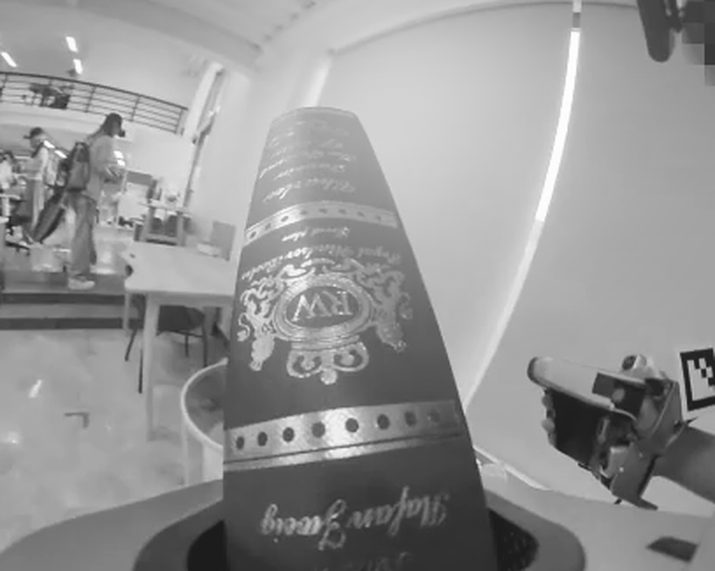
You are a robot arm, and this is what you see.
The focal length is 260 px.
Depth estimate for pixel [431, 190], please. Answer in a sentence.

I'd estimate 1.195 m.

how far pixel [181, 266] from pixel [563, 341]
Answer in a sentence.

It comes to 1.783 m.

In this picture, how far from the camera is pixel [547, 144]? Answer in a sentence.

That's 0.857 m.

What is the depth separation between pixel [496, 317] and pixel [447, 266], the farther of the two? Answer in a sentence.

My estimate is 0.165 m.

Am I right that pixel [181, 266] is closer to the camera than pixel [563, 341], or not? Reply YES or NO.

NO

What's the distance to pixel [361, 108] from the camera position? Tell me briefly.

1.592 m or so.

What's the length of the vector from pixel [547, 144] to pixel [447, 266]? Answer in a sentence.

I'd say 0.626 m.

